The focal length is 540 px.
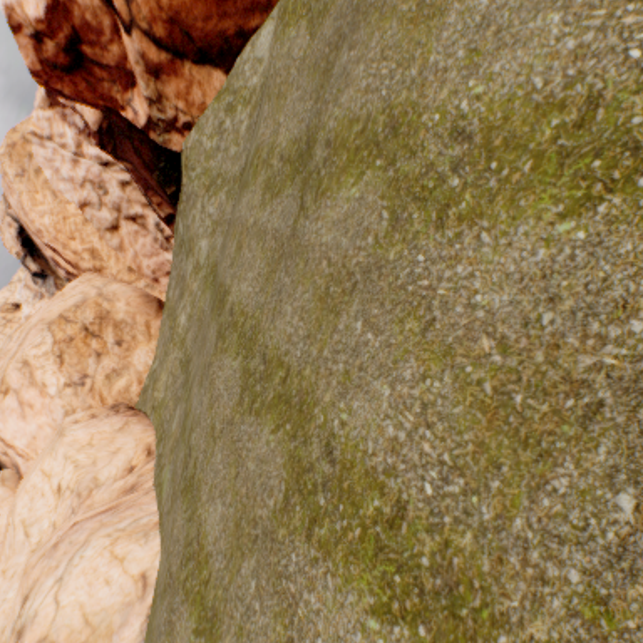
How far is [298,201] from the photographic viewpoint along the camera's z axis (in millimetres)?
8432

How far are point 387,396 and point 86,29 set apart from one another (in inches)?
1056

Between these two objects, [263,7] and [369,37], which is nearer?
[369,37]

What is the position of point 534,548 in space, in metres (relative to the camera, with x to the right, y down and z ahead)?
(1.17, 1.28, 3.08)

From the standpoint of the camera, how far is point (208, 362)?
11648 mm

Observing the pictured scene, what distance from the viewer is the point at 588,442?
304 cm

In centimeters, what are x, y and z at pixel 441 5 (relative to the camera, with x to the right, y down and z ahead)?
(114, -312, 578)

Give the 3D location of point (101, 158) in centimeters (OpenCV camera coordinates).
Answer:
(-2387, -1735, 5630)

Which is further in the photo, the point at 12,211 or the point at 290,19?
the point at 12,211

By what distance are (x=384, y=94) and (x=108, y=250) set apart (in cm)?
6333

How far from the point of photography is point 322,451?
5368 millimetres

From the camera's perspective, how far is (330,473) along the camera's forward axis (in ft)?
16.7

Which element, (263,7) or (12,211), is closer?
(263,7)

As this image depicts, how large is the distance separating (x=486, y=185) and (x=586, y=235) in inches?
44.2

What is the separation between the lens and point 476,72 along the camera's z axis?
5051 mm

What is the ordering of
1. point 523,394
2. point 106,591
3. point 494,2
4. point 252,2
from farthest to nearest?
point 252,2, point 106,591, point 494,2, point 523,394

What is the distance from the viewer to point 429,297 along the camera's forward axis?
15.1 ft

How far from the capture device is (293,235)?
27.0 feet

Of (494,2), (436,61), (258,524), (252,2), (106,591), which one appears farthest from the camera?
(252,2)

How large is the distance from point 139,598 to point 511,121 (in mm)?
11740

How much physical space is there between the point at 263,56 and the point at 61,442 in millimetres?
16690

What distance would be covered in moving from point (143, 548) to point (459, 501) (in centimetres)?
1108

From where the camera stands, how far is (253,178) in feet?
40.0
